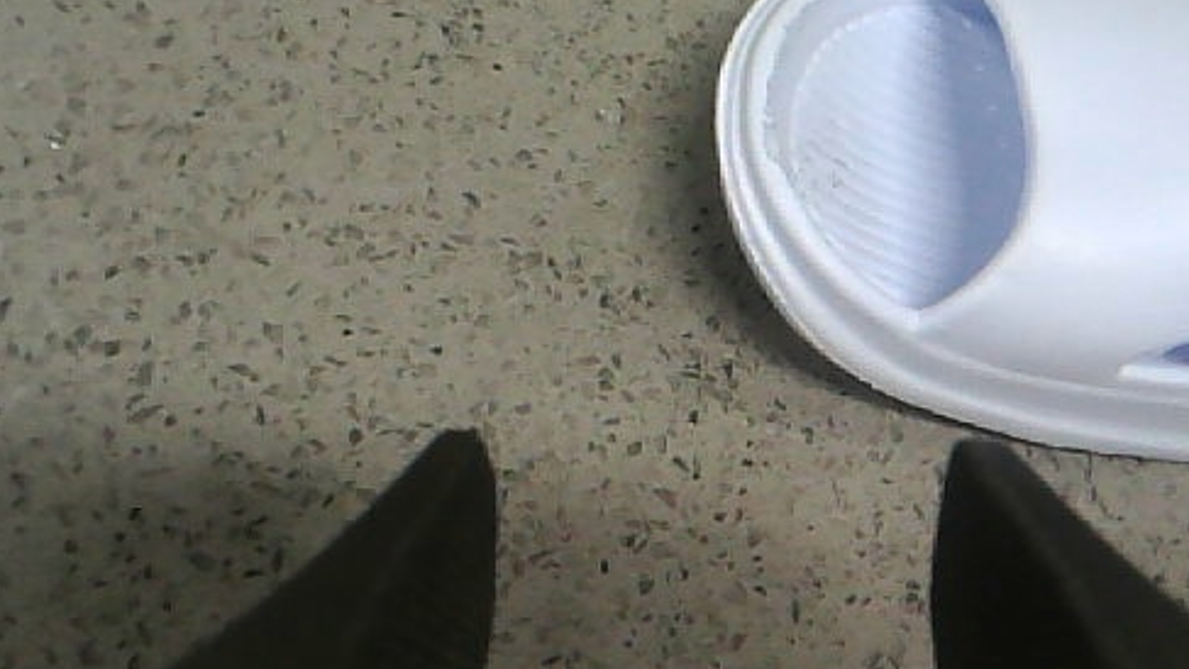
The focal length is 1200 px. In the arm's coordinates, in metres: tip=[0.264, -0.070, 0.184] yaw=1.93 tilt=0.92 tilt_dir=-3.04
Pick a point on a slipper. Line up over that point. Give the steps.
Slipper: pixel (1170, 216)
Going straight down, the gripper lands at: (543, 640)
Offset right in the picture ≈ 0.087 m
Offset up in the picture ≈ 0.066 m
Picture right, in the arm's axes = (cos(yaw), sin(yaw)) = (cos(1.93), sin(1.93)) = (-0.352, 0.936)
Picture up, in the arm's axes = (-sin(yaw), cos(yaw)) = (-0.936, -0.352)
Move = offset right × picture right + offset up × picture up = 0.087 × (-0.352, 0.936) + 0.066 × (-0.936, -0.352) = (-0.092, 0.058) m
Goal = tip + move = (0.264, -0.070) + (-0.092, 0.058) = (0.172, -0.012) m
Distance to move = √((-0.092)² + 0.058²) = 0.109 m
Lined up already (within 0.02 m)? 0.109 ≥ 0.02, so no
